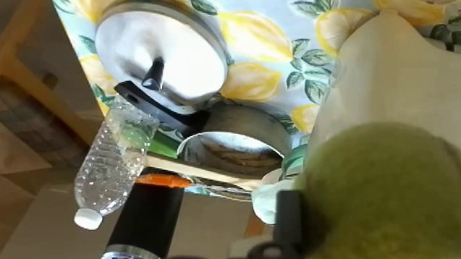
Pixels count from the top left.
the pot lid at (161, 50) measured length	15.3 cm
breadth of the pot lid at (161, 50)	10.5 cm
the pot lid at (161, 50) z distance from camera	61.6 cm
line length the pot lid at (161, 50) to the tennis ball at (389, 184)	52.5 cm
